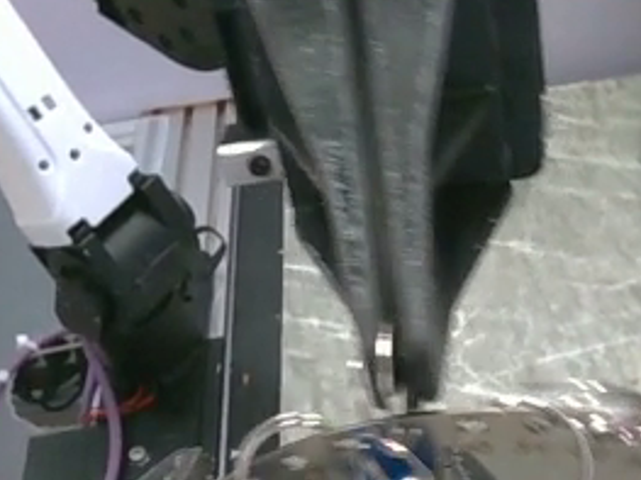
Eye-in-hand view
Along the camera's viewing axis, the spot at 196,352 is 64.9 centimeters out.
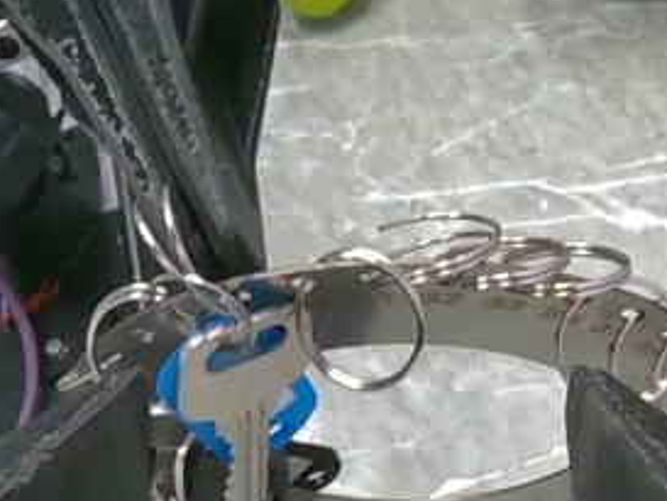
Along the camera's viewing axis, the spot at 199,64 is 17.4 centimeters out.
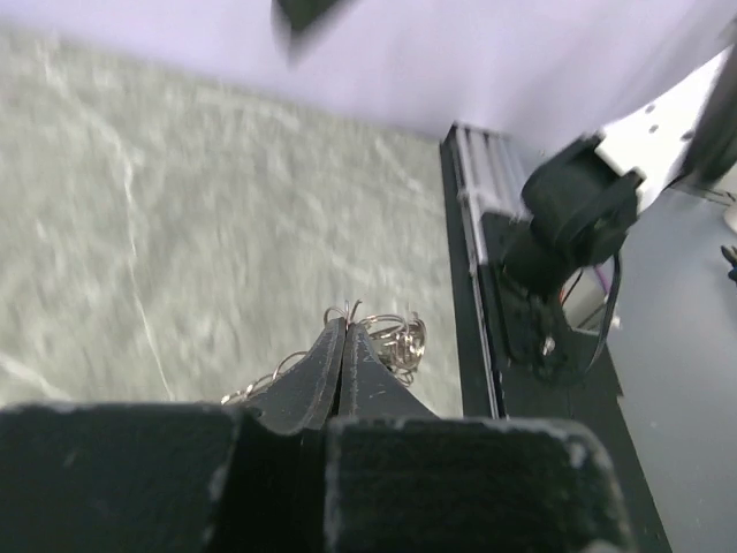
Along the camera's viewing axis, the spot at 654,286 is 52.8 centimeters out.
